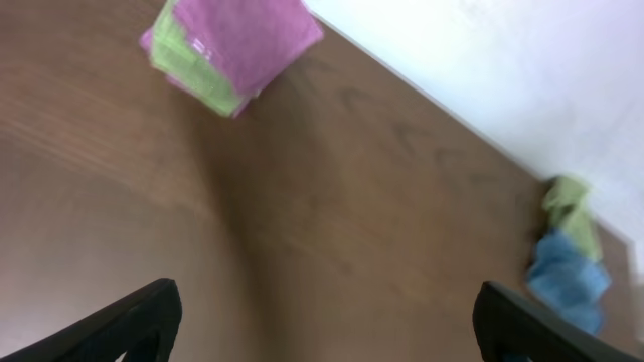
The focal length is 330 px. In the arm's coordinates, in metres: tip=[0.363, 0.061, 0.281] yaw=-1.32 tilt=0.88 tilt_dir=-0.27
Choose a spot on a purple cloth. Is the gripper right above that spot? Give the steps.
Purple cloth: pixel (252, 35)
Where the gripper would land: (176, 279)
Gap right in the picture ≈ 0.033 m
Gap up in the picture ≈ 0.252 m
Picture right, in the arm's axes = (cos(yaw), sin(yaw)) = (cos(-1.32), sin(-1.32)) = (0.248, -0.969)
Picture up, in the arm's axes = (-sin(yaw), cos(yaw)) = (0.969, 0.248)
Move = gap right × picture right + gap up × picture up = 0.033 × (0.248, -0.969) + 0.252 × (0.969, 0.248) = (0.252, 0.031) m
Goal = tip + move = (0.363, 0.061) + (0.252, 0.031) = (0.615, 0.092) m
Length of the move = √(0.252² + 0.031²) = 0.254 m
Lined up (within 0.02 m)? 0.254 ≥ 0.02, so no
